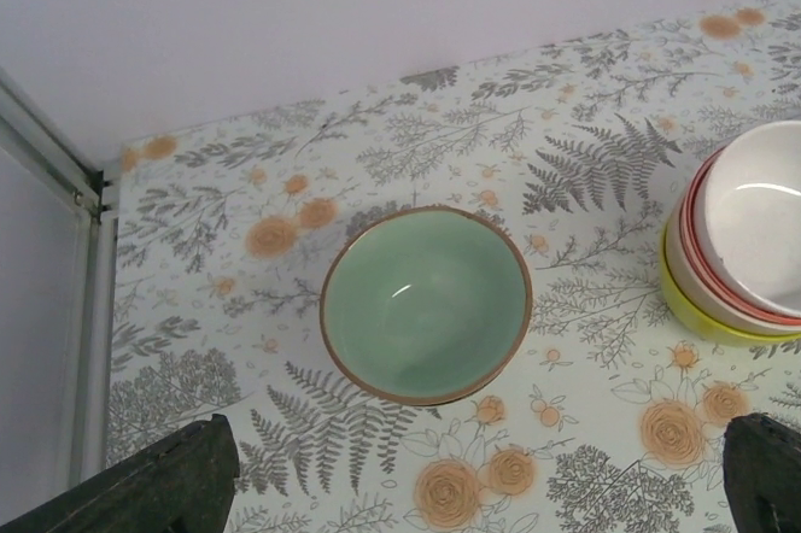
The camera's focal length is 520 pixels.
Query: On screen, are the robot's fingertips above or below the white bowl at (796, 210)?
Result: below
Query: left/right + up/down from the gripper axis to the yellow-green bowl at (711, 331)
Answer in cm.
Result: right by 14.9 centimetres / down by 10.8 centimetres
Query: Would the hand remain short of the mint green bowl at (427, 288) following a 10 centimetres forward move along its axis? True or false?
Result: true
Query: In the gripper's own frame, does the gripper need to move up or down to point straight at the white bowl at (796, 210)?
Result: down
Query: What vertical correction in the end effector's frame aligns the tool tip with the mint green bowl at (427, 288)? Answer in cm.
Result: down by 8.9 centimetres
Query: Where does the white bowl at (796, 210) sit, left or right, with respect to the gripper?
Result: right
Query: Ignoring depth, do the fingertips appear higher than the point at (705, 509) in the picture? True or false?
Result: true
